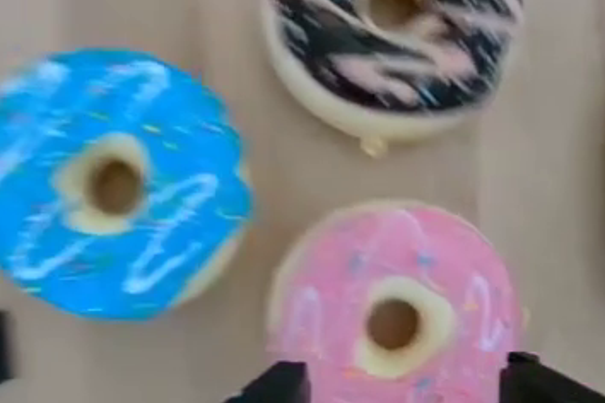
If arms enter from the left and right edges of the photo and the nearer arm always does the grasp, should the left arm take the pink donut at <395, 260>?

no

If the blue-sprinkled donut at <99, 106> is going to bump into the pink donut at <395, 260> by moving sideways, it has to move which way in the picture, left or right?

right

Would a gripper entering from the left border of the photo reach the blue-sprinkled donut at <99, 106> sooner than one entering from the right border?

yes

